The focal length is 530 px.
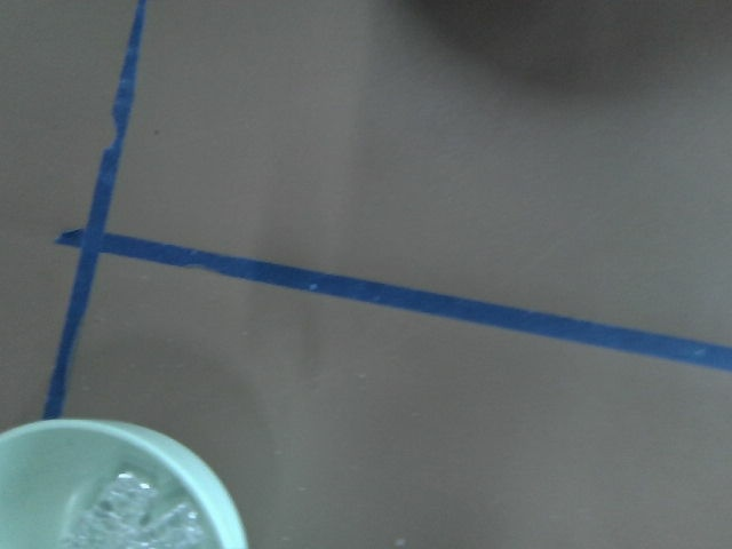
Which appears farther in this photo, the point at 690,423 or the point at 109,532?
the point at 109,532

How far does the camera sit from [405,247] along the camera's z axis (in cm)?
24.1

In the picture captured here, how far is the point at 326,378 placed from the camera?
242 millimetres

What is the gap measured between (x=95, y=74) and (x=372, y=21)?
0.141 metres

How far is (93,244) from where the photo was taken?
0.850ft

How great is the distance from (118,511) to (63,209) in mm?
147

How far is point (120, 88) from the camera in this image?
263 mm

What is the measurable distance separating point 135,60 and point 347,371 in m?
0.186

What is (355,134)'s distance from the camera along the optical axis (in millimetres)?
247

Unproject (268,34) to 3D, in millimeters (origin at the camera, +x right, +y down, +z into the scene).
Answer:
(-48, -115, 256)

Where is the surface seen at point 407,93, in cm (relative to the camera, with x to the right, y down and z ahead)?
(1.9, -8.3, 24.6)

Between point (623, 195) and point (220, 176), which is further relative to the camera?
point (220, 176)

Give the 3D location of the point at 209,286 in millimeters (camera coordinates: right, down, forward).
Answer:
(-75, 7, 251)

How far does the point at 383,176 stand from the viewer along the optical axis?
24.5 centimetres

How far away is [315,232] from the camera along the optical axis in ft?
0.809

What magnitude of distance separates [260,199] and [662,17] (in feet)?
0.654

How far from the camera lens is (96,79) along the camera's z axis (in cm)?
26.5

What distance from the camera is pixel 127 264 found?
25.6cm

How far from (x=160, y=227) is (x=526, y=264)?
17.3 centimetres

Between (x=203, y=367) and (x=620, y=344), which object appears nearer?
(x=620, y=344)

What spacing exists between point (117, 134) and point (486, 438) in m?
0.228
